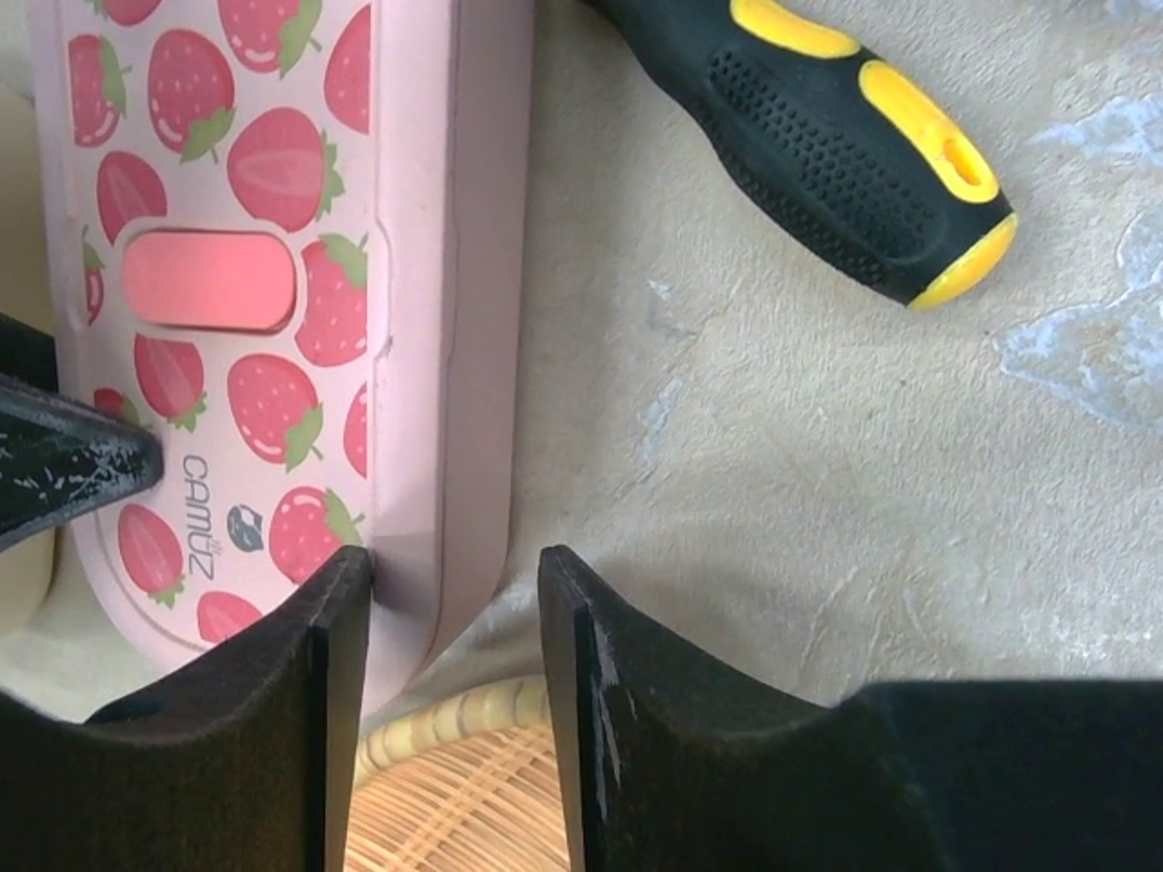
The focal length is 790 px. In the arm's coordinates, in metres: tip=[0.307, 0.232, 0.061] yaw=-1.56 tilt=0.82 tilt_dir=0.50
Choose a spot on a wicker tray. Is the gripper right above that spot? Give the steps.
Wicker tray: at (458, 800)
Going straight down, the gripper lands at: (455, 585)
Gap right in the picture: about -0.017 m
Gap up in the picture: about -0.066 m
Picture right, in the arm's axes = (cos(yaw), sin(yaw)) = (cos(-1.56), sin(-1.56)) = (0.011, -1.000)
Picture up, in the arm's axes = (-sin(yaw), cos(yaw)) = (1.000, 0.011)
Move = gap right * picture right + gap up * picture up = -0.017 * (0.011, -1.000) + (-0.066) * (1.000, 0.011) = (-0.066, 0.016) m
Target = tip + move = (0.307, 0.232) + (-0.066, 0.016) = (0.241, 0.248) m
Distance to move = sqrt((-0.066)^2 + 0.016^2) = 0.068 m
Lined up (within 0.02 m)? 0.068 >= 0.02, so no
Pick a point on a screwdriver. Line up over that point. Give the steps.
Screwdriver: at (860, 168)
Going straight down, the gripper lands at: (455, 585)
Gap right in the picture: about 0.065 m
Gap up in the picture: about 0.072 m
Picture right, in the arm's axes = (cos(yaw), sin(yaw)) = (cos(-1.56), sin(-1.56)) = (0.011, -1.000)
Picture up, in the arm's axes = (-sin(yaw), cos(yaw)) = (1.000, 0.011)
Move = gap right * picture right + gap up * picture up = 0.065 * (0.011, -1.000) + 0.072 * (1.000, 0.011) = (0.073, -0.064) m
Target = tip + move = (0.307, 0.232) + (0.073, -0.064) = (0.380, 0.168) m
Distance to move = sqrt(0.073^2 + (-0.064)^2) = 0.097 m
Lined up already (within 0.02 m)? 0.097 >= 0.02, so no
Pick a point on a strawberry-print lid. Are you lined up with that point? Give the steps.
Strawberry-print lid: at (211, 108)
Going straight down, the gripper lands at: (455, 585)
Gap right in the picture: about -0.044 m
Gap up in the picture: about 0.089 m
Picture right, in the arm's axes = (cos(yaw), sin(yaw)) = (cos(-1.56), sin(-1.56)) = (0.011, -1.000)
Picture up, in the arm's axes = (-sin(yaw), cos(yaw)) = (1.000, 0.011)
Move = gap right * picture right + gap up * picture up = -0.044 * (0.011, -1.000) + 0.089 * (1.000, 0.011) = (0.089, 0.045) m
Target = tip + move = (0.307, 0.232) + (0.089, 0.045) = (0.396, 0.277) m
Distance to move = sqrt(0.089^2 + 0.045^2) = 0.100 m
Lined up (within 0.02 m)? 0.100 >= 0.02, so no
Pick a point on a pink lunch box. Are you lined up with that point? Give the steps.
Pink lunch box: at (282, 137)
Going straight down, the gripper lands at: (455, 585)
Gap right in the picture: about -0.028 m
Gap up in the picture: about 0.082 m
Picture right, in the arm's axes = (cos(yaw), sin(yaw)) = (cos(-1.56), sin(-1.56)) = (0.011, -1.000)
Picture up, in the arm's axes = (-sin(yaw), cos(yaw)) = (1.000, 0.011)
Move = gap right * picture right + gap up * picture up = -0.028 * (0.011, -1.000) + 0.082 * (1.000, 0.011) = (0.082, 0.029) m
Target = tip + move = (0.307, 0.232) + (0.082, 0.029) = (0.389, 0.261) m
Distance to move = sqrt(0.082^2 + 0.029^2) = 0.087 m
Lined up (within 0.02 m)? 0.087 >= 0.02, so no
